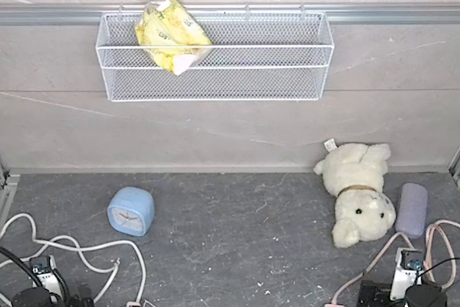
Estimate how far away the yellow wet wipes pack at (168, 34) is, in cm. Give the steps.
Opposite edges: (145, 5), (192, 63)
Actual size ≈ 13.7 cm
Size in the image = √((192 − 145)² + (63 − 5)²) = 75 px
Focal length ≈ 480 px
Depth = focal length × actual size / size in the image = 480 × 13.7 / 75 = 87.7 cm
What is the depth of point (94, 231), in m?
1.12
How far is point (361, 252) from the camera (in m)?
1.08
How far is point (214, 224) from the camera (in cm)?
113.1
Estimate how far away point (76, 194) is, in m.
1.19
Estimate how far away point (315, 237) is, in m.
1.10
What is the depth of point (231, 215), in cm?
114.3
